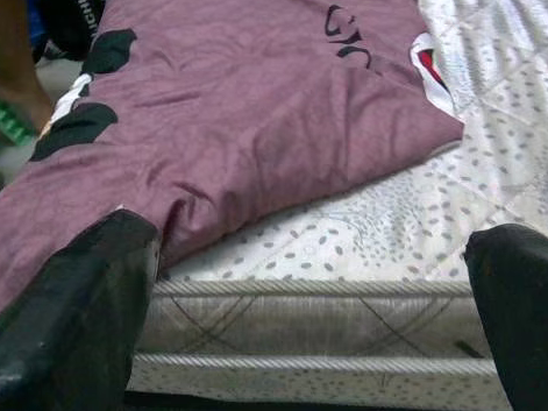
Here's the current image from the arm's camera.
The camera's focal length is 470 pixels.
Under 100 centimetres from the camera, point (280,6)?
yes
Point (276,148) is less than 90 centimetres from camera, true?
yes
Would you say point (183,332) or point (483,45) is farther from the camera?
point (483,45)
Tell me how far into the scene point (206,86) sits, measured from the camera. A rough figure will do. Write numbers in words.
forty-nine centimetres
Estimate the camera's range to point (485,104). A rough figure will do. Write numbers in words.
forty-six centimetres
Distance of point (280,6) relative to point (206,86)? A rough figure will do. Write numbers in words.
seventeen centimetres
Let me know the depth of point (235,406). A rough figure will do. Write numbers in words.
fifty-one centimetres
Work out how far point (485,104) is from point (483,45). A rough figure will do. Write numbers in words.
nine centimetres
